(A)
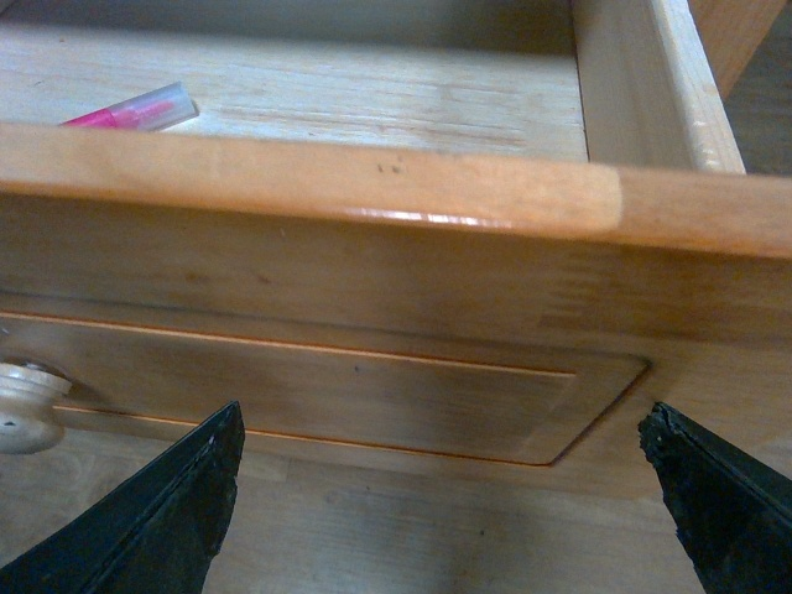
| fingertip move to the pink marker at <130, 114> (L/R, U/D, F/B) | Left 131 mm / up 32 mm / forward 161 mm |
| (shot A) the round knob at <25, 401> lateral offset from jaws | Left 98 mm |
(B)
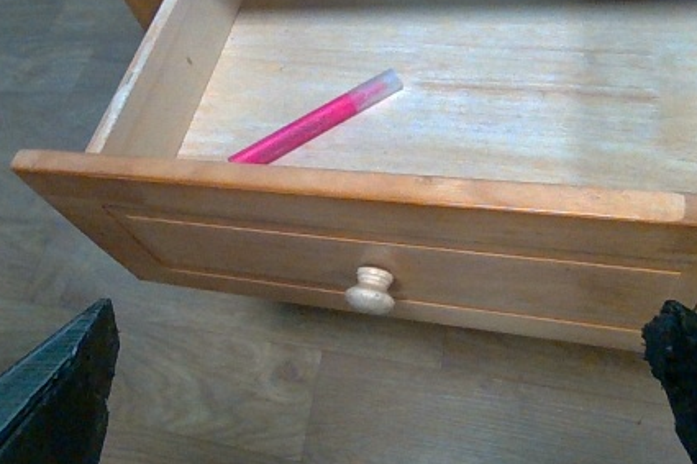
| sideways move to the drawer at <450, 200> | Right 43 mm |
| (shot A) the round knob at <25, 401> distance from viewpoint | 118 mm |
